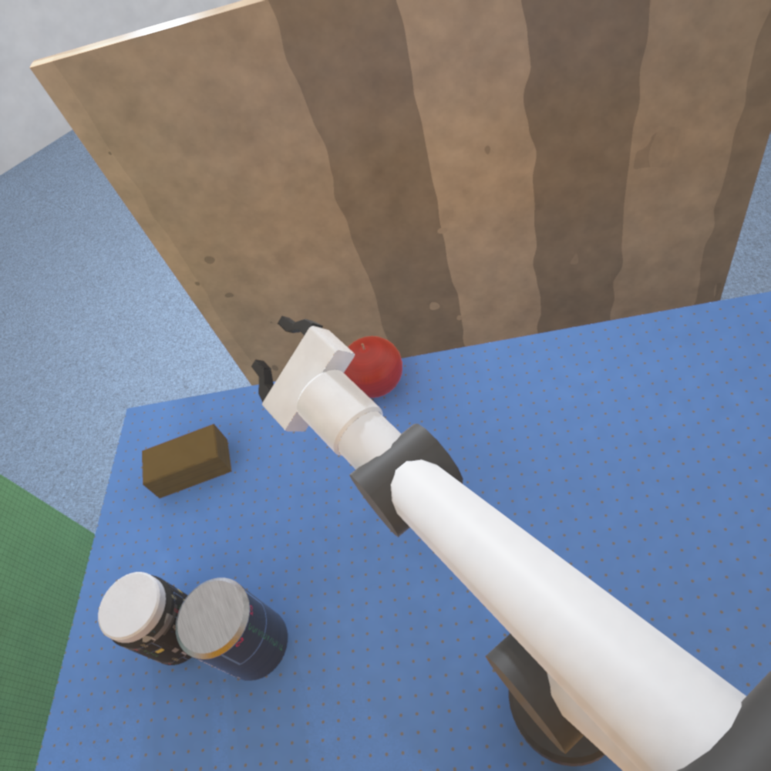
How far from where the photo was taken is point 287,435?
80.8 centimetres

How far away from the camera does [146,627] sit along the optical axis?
1.915 ft

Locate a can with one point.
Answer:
[231,630]

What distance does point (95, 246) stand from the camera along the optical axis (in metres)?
2.397

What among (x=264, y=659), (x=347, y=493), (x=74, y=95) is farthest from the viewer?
(x=74, y=95)

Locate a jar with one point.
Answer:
[143,617]

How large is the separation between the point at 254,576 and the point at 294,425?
189 mm

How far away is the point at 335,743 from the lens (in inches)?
22.95

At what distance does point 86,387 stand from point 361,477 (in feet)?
5.447

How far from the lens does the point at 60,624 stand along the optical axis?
44.96 inches

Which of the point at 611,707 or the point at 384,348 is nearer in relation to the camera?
the point at 611,707

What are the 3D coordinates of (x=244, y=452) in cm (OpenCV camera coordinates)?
(-18.8, 8.8, 80.9)

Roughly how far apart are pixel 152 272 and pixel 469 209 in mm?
1523

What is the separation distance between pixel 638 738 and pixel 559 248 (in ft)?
3.229

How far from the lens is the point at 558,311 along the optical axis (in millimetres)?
1279

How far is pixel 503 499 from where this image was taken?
2.253 ft

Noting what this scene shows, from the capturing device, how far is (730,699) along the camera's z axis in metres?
0.261

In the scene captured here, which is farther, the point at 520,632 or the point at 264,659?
the point at 264,659

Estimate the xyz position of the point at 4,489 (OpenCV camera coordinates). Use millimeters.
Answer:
(-667, 182, 1068)
